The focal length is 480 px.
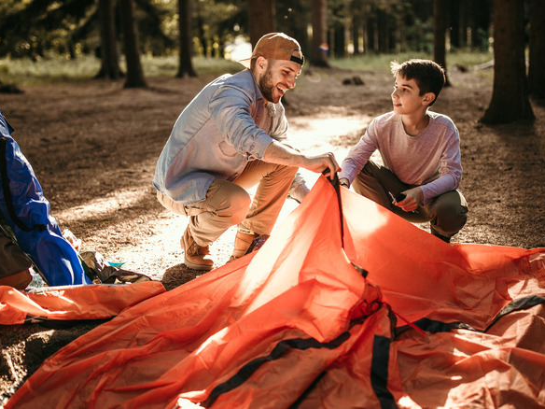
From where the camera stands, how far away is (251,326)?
2191 millimetres

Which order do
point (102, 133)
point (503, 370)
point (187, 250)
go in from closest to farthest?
point (503, 370) < point (187, 250) < point (102, 133)

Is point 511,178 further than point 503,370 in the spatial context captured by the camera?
Yes

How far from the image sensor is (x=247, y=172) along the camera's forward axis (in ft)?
11.2

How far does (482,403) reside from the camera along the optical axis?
5.80ft

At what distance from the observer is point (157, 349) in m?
2.23

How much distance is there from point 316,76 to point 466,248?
1473cm

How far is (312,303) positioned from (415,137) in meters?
1.41

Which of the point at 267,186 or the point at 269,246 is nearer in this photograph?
the point at 269,246

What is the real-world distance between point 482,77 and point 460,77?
60 centimetres

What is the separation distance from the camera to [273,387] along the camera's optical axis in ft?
6.07

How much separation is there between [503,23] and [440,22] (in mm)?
3691

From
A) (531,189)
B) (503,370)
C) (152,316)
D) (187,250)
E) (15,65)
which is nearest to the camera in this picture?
(503,370)

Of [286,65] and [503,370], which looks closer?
[503,370]

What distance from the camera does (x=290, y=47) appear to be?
2744 mm

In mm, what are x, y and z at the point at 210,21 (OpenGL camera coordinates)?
(-3236, 9530, -25223)

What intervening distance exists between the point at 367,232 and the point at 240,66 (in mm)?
18924

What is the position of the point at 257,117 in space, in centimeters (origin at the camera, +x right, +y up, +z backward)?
(-10, 55, -306)

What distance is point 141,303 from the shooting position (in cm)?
252

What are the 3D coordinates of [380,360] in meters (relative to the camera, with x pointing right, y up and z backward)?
(0.45, -0.65, -1.99)

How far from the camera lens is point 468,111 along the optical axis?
875 centimetres

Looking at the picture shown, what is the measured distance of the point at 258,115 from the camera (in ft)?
10.0

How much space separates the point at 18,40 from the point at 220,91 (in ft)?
76.3
